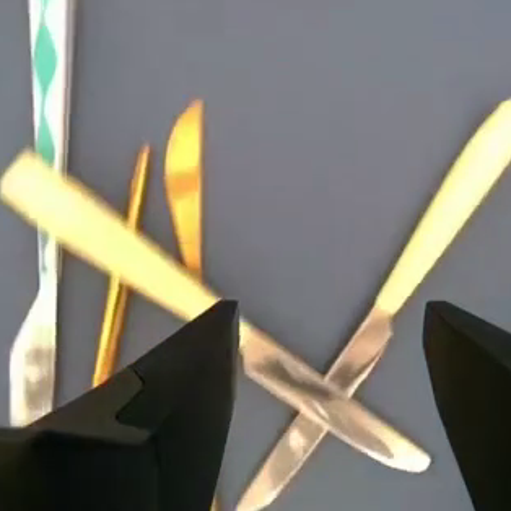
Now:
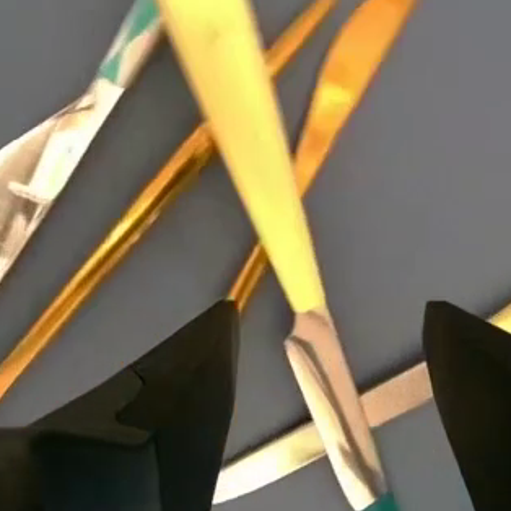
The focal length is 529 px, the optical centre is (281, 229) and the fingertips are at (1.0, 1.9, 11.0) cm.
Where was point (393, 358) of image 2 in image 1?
[334, 340]
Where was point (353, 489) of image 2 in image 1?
[370, 447]
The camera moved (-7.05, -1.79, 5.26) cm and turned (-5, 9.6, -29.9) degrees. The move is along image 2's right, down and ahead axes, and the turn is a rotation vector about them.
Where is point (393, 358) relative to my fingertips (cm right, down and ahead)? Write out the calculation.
Same point in image 1: (334, 340)
Lens distortion: small
Without the rotation = (334, 340) rotated by (5, -9.6, 29.9) degrees = (199, 284)
Parallax in x = 199 - 393 = -194 px
Pixels from centre = 199 - 281 = -82 px
Depth = (focal length * move right - pixels from centre * move ahead) / parallax = (529 * (-7.05) - (-82) * 5.26) / (-194) = (-3729.45 - (-431.32)) / (-194) = -3298.13 / (-194) = 17.0 cm
Right of the camera = (x - centre x) * depth / focal length = (393 - 281) * 17.0 / 529 = 3.6 cm
Down from the camera = (y - centre y) * depth / focal length = (358 - 229) * 17.0 / 529 = 4.1 cm
Offset = (right, down, depth) - fingertips = (3.6, 4.1, 17.0) - (1.0, 1.9, 11.0) = (2.6, 2.2, 6.0) cm
Between the fingers? no
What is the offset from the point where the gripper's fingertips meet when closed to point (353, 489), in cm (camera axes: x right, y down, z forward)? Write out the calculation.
Same point in image 1: (370, 447)
Lens distortion: small
Without the rotation = (370, 447) rotated by (5, -9.6, 29.9) degrees = (178, 390)
Parallax in x = 178 - 353 = -175 px
Pixels from centre = 178 - 281 = -103 px
Depth = (focal length * move right - pixels from centre * move ahead) / parallax = (529 * (-7.05) - (-103) * 5.26) / (-175) = (-3729.45 - (-541.78)) / (-175) = -3187.67 / (-175) = 18.2 cm
Right of the camera = (x - centre x) * depth / focal length = (353 - 281) * 18.2 / 529 = 2.5 cm
Down from the camera = (y - centre y) * depth / focal length = (489 - 229) * 18.2 / 529 = 8.9 cm
Offset = (right, down, depth) - fingertips = (2.5, 8.9, 18.2) - (1.0, 1.9, 11.0) = (1.5, 7.0, 7.2) cm
Between the fingers? no
